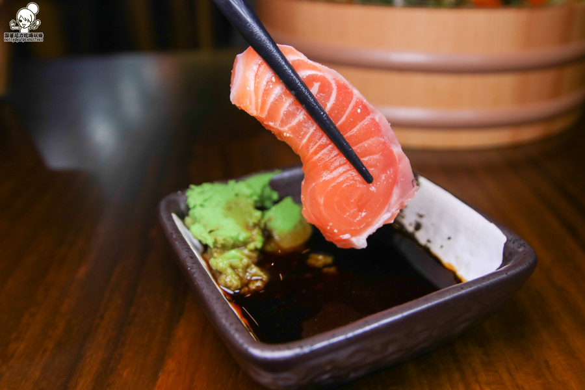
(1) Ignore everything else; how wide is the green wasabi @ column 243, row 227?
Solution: ~3.2 cm
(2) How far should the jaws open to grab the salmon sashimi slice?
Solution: ~2.6 cm
